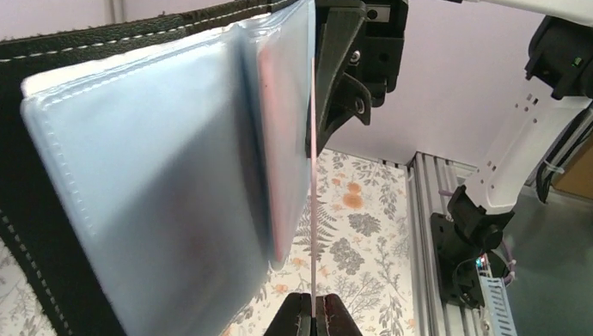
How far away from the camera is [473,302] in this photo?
572 millimetres

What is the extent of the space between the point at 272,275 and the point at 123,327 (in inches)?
18.91

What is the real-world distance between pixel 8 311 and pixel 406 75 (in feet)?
2.517

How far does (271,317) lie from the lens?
50.5cm

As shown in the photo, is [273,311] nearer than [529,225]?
Yes

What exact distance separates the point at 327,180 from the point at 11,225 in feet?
2.268

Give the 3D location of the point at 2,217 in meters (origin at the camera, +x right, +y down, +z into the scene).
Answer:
(-0.058, 0.010, 0.074)

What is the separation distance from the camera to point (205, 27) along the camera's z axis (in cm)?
9.8

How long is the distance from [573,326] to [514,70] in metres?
0.483

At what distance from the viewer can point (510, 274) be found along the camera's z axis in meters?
0.628

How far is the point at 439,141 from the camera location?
868 millimetres

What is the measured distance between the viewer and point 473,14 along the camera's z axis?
27.36 inches

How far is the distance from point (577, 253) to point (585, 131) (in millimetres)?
261

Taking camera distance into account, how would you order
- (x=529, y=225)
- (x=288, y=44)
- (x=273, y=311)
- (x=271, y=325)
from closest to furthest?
(x=271, y=325) < (x=288, y=44) < (x=273, y=311) < (x=529, y=225)

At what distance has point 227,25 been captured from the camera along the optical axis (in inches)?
4.08

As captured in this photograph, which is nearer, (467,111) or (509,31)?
(509,31)

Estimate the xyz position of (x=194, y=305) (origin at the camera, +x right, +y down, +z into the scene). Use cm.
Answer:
(-3.2, 4.4, 11.8)

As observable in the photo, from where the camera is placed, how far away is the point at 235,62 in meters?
0.109

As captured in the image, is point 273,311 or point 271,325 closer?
point 271,325

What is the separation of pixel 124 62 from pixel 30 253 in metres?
0.045

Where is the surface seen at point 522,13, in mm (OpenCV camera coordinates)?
(418, -287, 680)

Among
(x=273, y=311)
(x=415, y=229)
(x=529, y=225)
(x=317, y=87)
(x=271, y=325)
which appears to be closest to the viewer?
(x=271, y=325)

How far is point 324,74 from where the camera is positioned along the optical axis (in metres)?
0.186
